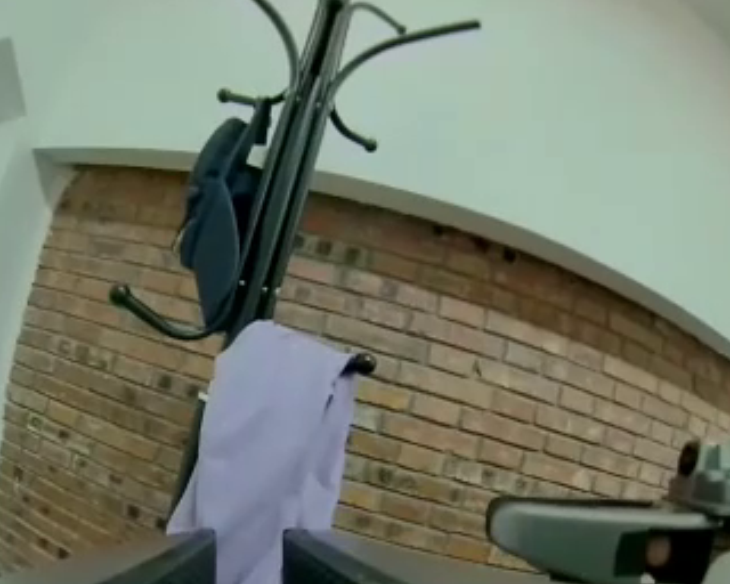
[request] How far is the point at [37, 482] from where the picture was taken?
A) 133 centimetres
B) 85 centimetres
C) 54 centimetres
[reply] C)
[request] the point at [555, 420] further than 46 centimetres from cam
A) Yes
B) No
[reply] A)
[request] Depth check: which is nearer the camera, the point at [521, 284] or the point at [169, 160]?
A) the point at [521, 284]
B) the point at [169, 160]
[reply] B)
